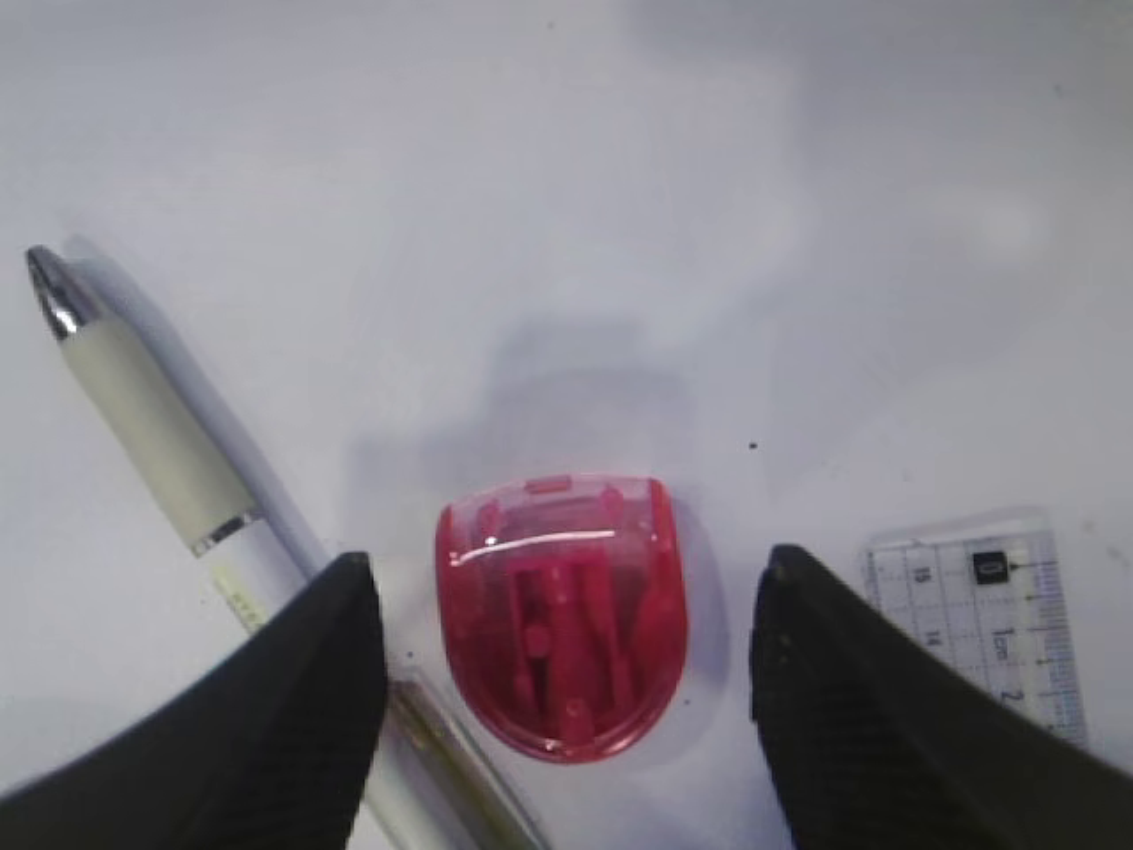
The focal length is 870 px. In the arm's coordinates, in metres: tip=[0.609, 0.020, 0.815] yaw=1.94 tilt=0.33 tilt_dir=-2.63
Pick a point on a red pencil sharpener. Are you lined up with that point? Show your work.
Red pencil sharpener: pixel (565, 610)
Going straight down, the gripper lands at: (563, 554)
Error right in the picture ≈ 0.000 m
Error up in the picture ≈ -0.008 m
Picture right, in the arm's axes = (cos(yaw), sin(yaw)) = (cos(1.94), sin(1.94)) = (-0.361, 0.933)
Picture up, in the arm's axes = (-sin(yaw), cos(yaw)) = (-0.933, -0.361)
Move = error right × picture right + error up × picture up = 0.000 × (-0.361, 0.933) + (-0.008) × (-0.933, -0.361) = (0.007, 0.003) m
Target = tip + move = (0.609, 0.020) + (0.007, 0.003) = (0.616, 0.023) m
Length of the move = √(0.007² + 0.003²) = 0.008 m
Lined up (within 0.02 m)? 0.008 < 0.02, so yes
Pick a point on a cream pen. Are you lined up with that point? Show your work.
Cream pen: pixel (158, 425)
Going straight down, the gripper lands at: (563, 554)
Error right in the picture ≈ -0.064 m
Error up in the picture ≈ 0.020 m
Picture right, in the arm's axes = (cos(yaw), sin(yaw)) = (cos(1.94), sin(1.94)) = (-0.361, 0.933)
Picture up, in the arm's axes = (-sin(yaw), cos(yaw)) = (-0.933, -0.361)
Move = error right × picture right + error up × picture up = -0.064 × (-0.361, 0.933) + 0.020 × (-0.933, -0.361) = (0.004, -0.067) m
Target = tip + move = (0.609, 0.020) + (0.004, -0.067) = (0.613, -0.047) m
Length of the move = √(0.004² + (-0.067)²) = 0.067 m
Lined up (within 0.02 m)? 0.067 ≥ 0.02, so no
